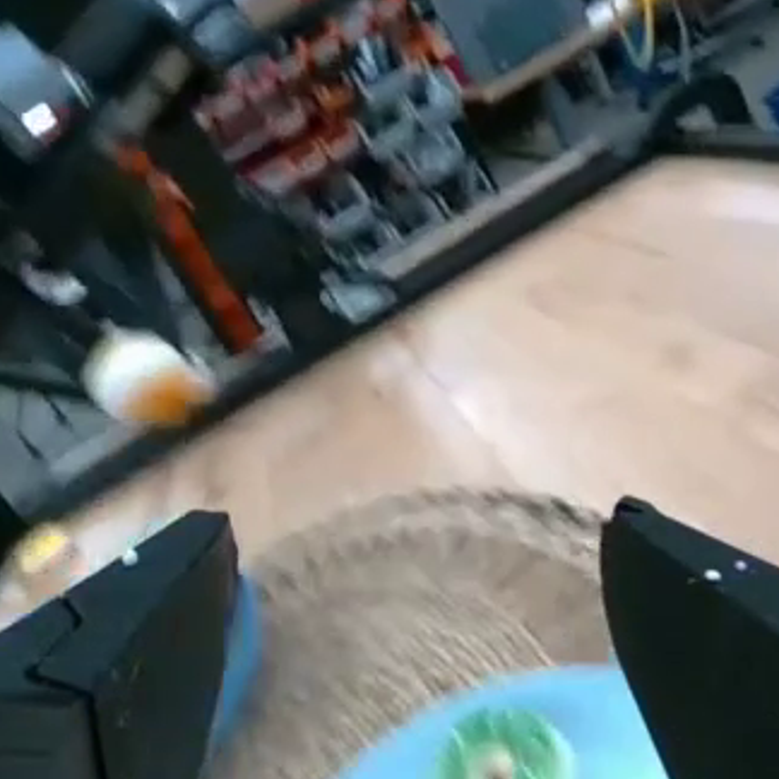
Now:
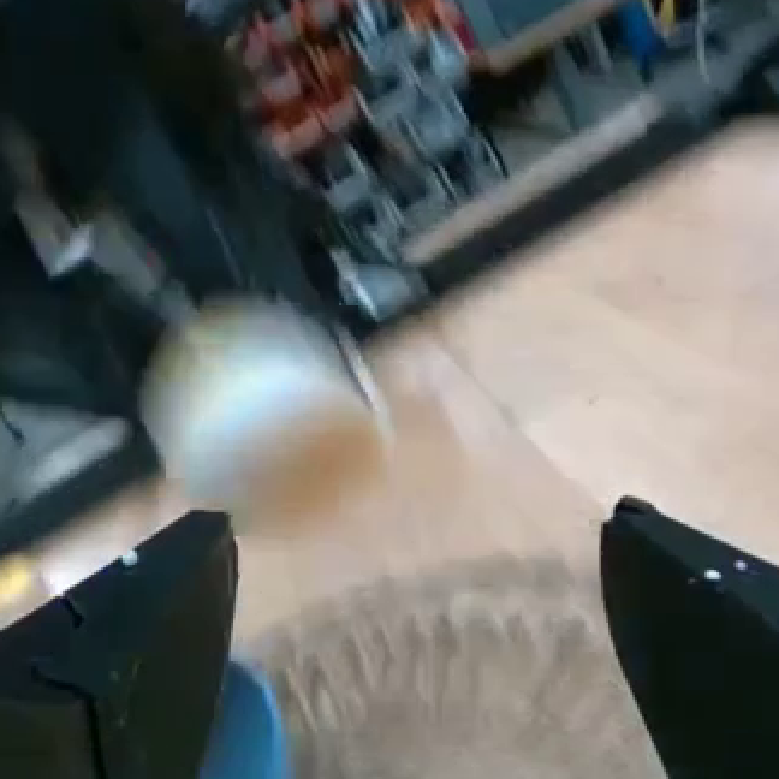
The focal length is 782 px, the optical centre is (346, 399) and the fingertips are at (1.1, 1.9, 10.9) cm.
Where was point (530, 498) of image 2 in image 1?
[456, 453]
